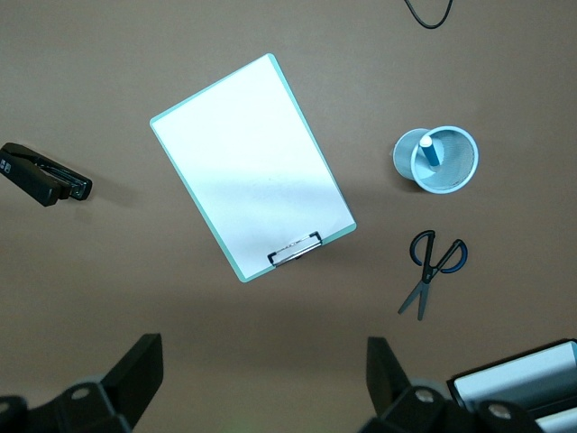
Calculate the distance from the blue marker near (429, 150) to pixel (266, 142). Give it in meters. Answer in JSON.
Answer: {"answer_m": 0.244}
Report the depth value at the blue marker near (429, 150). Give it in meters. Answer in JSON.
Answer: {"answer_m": 0.465}
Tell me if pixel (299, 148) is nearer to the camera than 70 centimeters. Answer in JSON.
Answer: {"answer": true}
